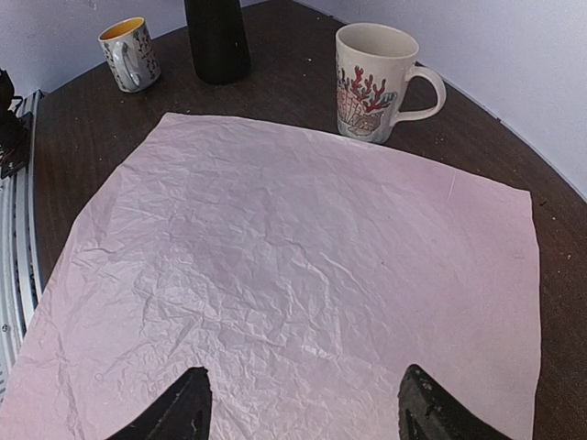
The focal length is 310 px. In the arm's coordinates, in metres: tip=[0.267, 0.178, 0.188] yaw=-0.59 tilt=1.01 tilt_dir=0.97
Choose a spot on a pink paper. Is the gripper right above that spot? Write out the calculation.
Pink paper: at (303, 263)
Spot straight below the gripper: (301, 396)
Offset right in the picture ≈ 0.004 m
Offset up in the picture ≈ 0.127 m
Picture right, in the arm's axes = (cos(yaw), sin(yaw)) = (cos(-0.59), sin(-0.59)) = (0.831, -0.556)
Picture up, in the arm's axes = (-sin(yaw), cos(yaw)) = (0.556, 0.831)
Move = offset right × picture right + offset up × picture up = 0.004 × (0.831, -0.556) + 0.127 × (0.556, 0.831) = (0.074, 0.103) m
Target = tip + move = (0.267, 0.178) + (0.074, 0.103) = (0.341, 0.281) m
Distance to move = √(0.074² + 0.103²) = 0.127 m
Lined up (within 0.02 m)? 0.127 ≥ 0.02, so no
